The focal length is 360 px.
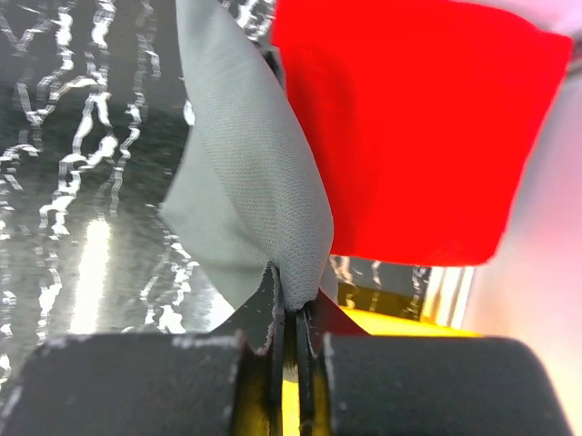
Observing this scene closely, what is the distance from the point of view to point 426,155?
29.6 cm

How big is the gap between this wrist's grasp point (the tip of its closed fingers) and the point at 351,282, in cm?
23.9

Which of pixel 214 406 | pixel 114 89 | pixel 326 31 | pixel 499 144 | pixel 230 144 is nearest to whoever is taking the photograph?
pixel 214 406

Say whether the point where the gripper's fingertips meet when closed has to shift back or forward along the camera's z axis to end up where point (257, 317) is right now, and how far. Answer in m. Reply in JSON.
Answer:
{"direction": "back", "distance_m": 0.062}

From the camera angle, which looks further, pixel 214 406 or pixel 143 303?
pixel 143 303

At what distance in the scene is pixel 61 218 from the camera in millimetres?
351

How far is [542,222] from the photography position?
33.2cm

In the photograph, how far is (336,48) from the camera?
0.275 meters

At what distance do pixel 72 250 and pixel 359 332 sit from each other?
36.2 centimetres

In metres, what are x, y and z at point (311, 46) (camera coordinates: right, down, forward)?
(0.013, -0.135, 0.273)

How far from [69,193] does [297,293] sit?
337mm

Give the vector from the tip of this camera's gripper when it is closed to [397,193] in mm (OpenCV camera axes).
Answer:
(89, -43, 151)

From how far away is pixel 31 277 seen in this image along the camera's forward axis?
0.353 meters

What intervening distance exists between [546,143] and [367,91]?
202mm

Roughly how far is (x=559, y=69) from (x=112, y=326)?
1.526ft

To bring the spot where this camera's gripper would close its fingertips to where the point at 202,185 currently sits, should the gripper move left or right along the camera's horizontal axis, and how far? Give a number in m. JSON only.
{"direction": "left", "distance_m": 0.070}

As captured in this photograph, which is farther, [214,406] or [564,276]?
[564,276]

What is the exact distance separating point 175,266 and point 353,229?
186 millimetres

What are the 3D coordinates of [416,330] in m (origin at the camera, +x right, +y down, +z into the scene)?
(0.121, 0.107, 0.350)

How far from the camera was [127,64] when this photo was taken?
1.134 ft

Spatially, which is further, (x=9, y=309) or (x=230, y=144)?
(x=9, y=309)

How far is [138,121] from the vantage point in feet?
1.149

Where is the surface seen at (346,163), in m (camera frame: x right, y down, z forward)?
(0.043, -0.048, 0.292)

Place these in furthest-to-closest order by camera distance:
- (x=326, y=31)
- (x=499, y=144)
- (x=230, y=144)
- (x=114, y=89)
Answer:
1. (x=114, y=89)
2. (x=499, y=144)
3. (x=326, y=31)
4. (x=230, y=144)

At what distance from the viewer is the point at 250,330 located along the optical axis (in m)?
0.079

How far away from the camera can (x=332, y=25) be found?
0.274 metres

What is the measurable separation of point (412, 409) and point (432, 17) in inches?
12.59
